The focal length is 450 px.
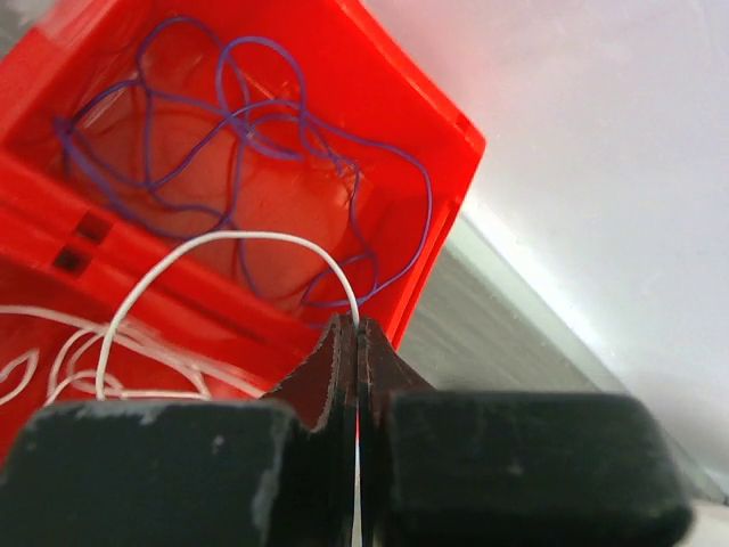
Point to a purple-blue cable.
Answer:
(252, 129)

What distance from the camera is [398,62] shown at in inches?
6.72

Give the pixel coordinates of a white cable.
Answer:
[242,235]

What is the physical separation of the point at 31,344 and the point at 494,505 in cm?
19.1

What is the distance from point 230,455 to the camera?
0.103ft

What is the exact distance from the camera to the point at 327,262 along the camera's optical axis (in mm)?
221

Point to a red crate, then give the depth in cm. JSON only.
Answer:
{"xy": [342, 194], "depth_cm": 24.1}

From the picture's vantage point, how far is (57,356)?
17.0 cm

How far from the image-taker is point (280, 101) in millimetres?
209

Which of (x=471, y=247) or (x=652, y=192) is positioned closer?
(x=652, y=192)

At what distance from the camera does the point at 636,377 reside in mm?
415

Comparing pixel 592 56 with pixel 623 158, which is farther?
pixel 623 158

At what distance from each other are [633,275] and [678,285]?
2.4 cm

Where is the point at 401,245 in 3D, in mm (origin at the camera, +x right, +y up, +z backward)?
(18, 16, -231)

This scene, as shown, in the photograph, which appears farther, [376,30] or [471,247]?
[471,247]

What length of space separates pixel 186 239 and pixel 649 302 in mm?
293

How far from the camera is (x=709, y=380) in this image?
35.5 centimetres

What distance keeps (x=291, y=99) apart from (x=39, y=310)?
0.448ft

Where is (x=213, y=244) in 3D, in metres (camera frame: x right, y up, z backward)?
(-0.069, 0.014, -0.203)

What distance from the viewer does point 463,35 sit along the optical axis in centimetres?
19.1
